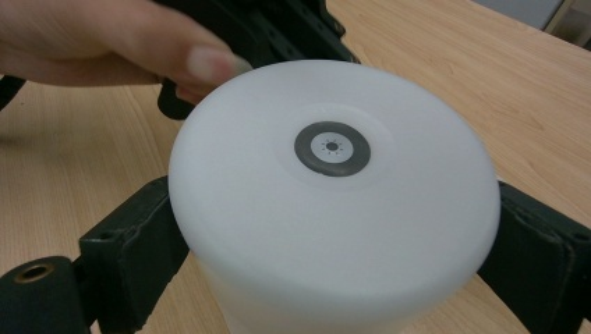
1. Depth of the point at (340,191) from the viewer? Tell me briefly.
6.4cm or so.
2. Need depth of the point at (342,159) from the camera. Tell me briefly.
6.9cm.
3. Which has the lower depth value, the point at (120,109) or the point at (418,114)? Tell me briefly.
Pretty sure it's the point at (418,114).
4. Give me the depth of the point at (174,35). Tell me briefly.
Around 10.8cm.
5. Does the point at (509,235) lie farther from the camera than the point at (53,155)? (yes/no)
No.
